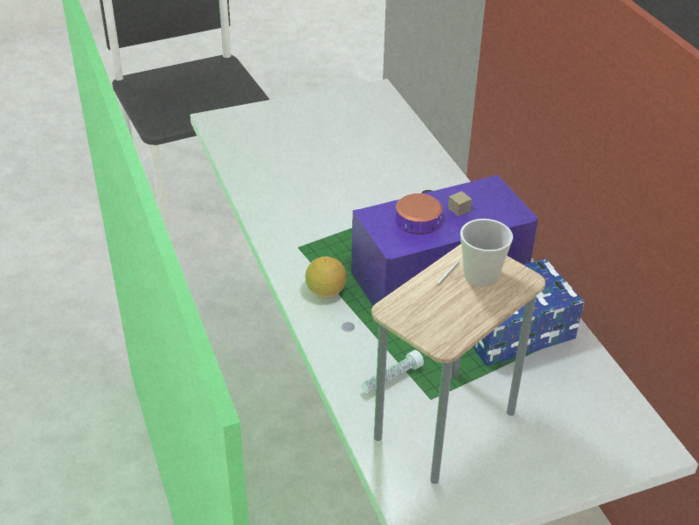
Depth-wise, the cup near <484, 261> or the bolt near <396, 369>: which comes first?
The cup.
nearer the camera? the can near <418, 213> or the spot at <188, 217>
The can near <418, 213>.
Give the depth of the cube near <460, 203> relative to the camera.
1.83 meters.
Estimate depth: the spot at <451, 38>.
3.32 meters.
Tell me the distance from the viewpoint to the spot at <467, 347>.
1.39 meters.
